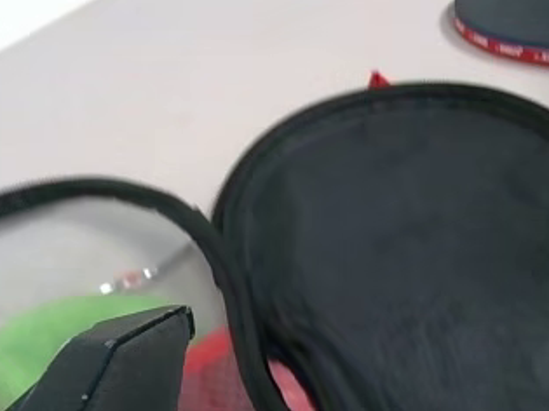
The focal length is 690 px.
How far back from the lens is the spot at pixel (434,249)? Measure in cm.
Answer: 26
How far back from the spot at pixel (393,382) is the spot at pixel (293,216) along the optical axis? Measure in cm.
Answer: 7
Let me know the depth of the spot at pixel (6,293). Measure in cm.
Answer: 28
camera distance: the spot at pixel (338,119) less than the spot at pixel (448,74)? True or false?
Answer: true
